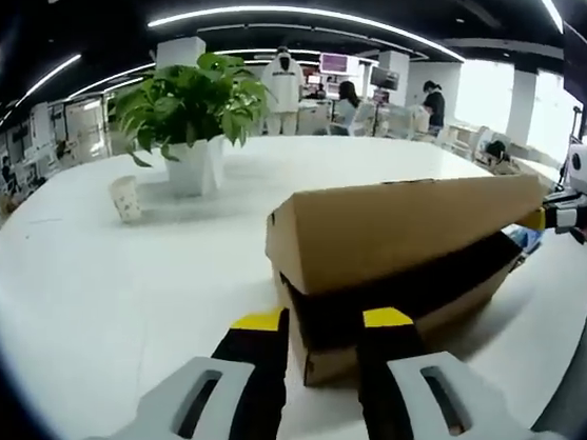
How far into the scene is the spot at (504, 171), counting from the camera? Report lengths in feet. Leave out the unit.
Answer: 8.8
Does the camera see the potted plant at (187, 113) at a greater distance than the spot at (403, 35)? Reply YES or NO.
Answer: NO
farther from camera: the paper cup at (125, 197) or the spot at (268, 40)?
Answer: spot at (268, 40)
